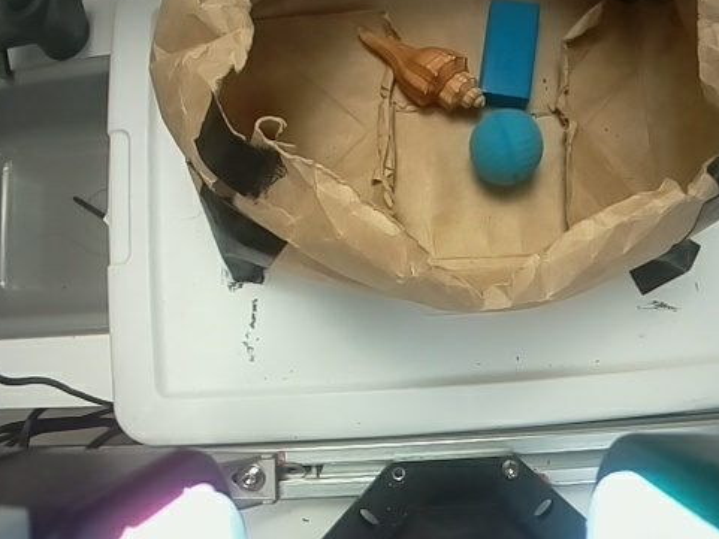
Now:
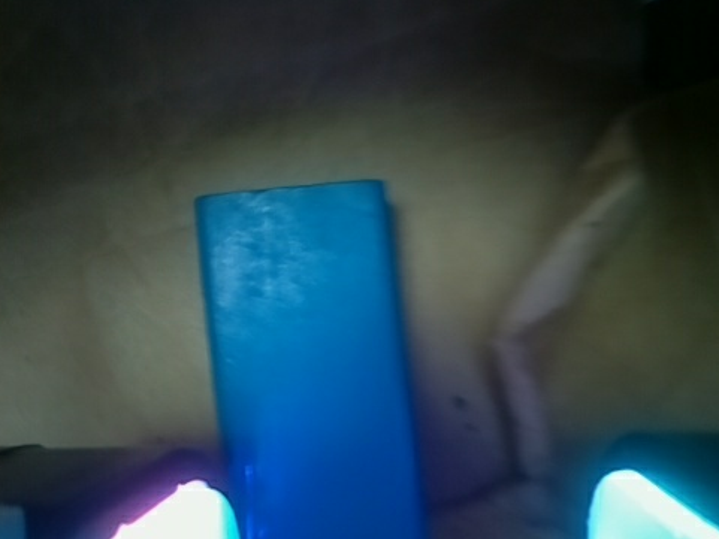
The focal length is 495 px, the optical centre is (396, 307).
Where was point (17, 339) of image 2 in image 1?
[424, 26]
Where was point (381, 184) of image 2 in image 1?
[538, 7]
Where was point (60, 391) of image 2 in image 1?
[433, 42]
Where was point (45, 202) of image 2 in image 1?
out of view
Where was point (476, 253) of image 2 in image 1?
[559, 37]
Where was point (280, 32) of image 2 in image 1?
out of view
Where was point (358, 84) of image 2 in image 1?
out of view
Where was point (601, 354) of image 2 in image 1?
[590, 73]
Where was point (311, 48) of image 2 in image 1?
out of view
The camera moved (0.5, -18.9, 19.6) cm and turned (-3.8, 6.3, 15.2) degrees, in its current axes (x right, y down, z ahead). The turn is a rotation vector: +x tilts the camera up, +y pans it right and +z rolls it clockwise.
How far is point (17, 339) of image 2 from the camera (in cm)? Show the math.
Match in image 1: (424, 26)
Lens distortion: too large to triangulate
Estimated depth ≈ 8.1 cm
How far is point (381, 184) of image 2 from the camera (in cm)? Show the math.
Match in image 1: (538, 7)
Lens distortion: too large to triangulate
Estimated depth ≈ 7.8 cm
